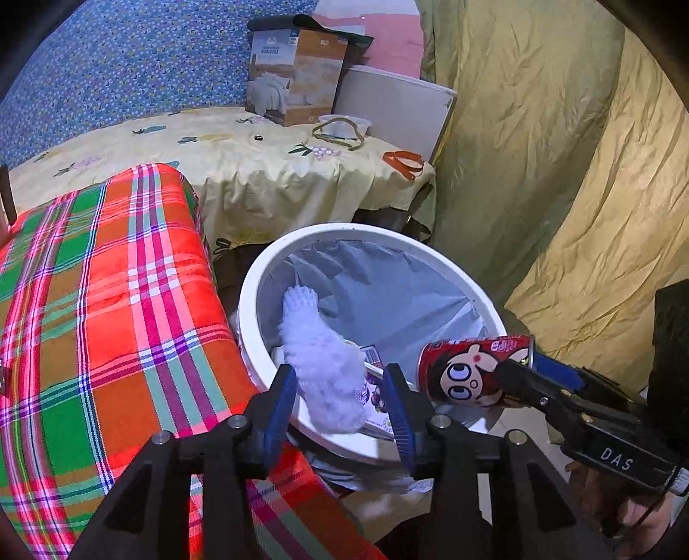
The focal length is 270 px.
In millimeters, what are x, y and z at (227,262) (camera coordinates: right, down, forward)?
(-286, -99, 617)

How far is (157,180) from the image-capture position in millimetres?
268

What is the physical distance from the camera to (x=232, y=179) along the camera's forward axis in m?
0.480

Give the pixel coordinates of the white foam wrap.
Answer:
(323,371)

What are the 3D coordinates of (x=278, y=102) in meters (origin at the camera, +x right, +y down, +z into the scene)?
(-0.279, -0.891, 0.913)

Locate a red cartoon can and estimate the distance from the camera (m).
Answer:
(470, 371), 0.152 m

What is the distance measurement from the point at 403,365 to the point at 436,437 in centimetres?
24.0

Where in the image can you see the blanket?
[108, 302]

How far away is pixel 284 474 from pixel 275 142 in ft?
2.752

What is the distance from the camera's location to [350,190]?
2.276 ft

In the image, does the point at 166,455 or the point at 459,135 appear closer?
the point at 166,455

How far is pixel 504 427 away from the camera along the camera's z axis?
0.712 m

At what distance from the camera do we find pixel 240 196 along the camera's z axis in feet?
1.672

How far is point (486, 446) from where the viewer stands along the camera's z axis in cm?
6.6

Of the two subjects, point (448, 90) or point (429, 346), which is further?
point (448, 90)

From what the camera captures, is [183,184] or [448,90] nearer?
[183,184]

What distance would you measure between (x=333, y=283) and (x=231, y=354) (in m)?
0.180

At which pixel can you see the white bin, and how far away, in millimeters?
(259, 302), 186 millimeters

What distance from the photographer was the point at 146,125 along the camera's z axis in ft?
2.348

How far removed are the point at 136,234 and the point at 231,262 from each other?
44.3 centimetres

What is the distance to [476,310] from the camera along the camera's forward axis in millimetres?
256
